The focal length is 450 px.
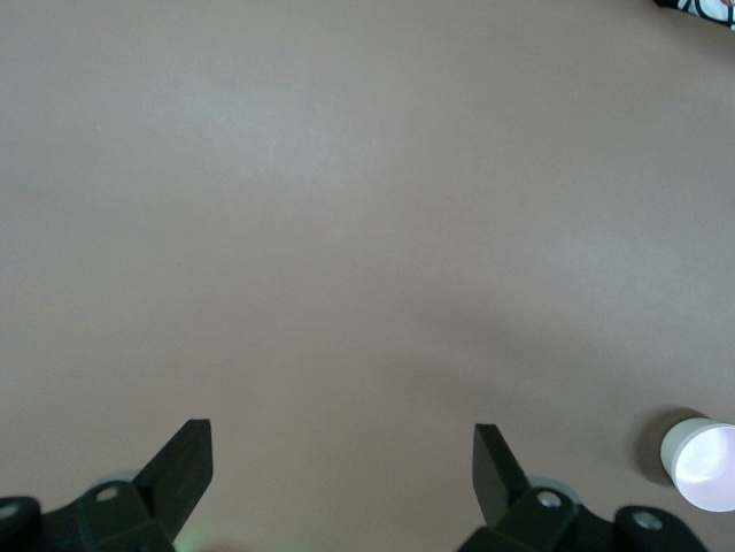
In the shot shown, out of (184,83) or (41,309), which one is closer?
(184,83)

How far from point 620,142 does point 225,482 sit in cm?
73.0

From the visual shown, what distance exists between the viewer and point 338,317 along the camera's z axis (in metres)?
0.620

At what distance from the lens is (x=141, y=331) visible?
2.080 ft

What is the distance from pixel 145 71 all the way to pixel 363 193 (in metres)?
0.332

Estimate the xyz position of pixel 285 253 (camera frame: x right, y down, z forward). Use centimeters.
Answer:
(-11.7, -3.7, 61.1)

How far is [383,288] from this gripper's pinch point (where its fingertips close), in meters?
0.452

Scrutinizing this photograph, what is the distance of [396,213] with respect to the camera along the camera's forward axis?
1.962ft

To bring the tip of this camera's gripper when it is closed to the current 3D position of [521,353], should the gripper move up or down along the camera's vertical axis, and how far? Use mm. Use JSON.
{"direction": "down", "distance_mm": 39}

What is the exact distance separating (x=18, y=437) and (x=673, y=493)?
0.966 metres

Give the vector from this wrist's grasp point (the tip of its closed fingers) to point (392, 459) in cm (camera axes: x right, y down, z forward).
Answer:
(4.1, 19.6, 48.0)

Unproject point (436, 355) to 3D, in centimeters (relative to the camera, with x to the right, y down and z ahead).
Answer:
(9.2, 10.4, 62.2)

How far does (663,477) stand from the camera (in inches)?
24.91

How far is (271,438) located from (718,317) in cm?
64.5

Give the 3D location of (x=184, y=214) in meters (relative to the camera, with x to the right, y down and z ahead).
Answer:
(-0.257, -0.091, 0.610)

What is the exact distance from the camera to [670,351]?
60.9cm

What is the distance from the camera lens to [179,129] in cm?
59.5

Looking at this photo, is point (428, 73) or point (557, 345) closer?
point (428, 73)

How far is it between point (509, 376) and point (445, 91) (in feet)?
1.294

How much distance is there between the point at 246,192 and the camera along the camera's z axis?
60.2 centimetres

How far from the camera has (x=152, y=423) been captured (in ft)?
2.138

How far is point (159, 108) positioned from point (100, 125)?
0.085m

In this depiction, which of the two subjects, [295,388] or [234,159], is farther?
[295,388]

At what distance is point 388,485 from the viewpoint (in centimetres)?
64.9

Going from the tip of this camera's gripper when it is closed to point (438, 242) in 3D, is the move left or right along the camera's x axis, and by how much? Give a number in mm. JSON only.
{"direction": "right", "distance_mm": 101}
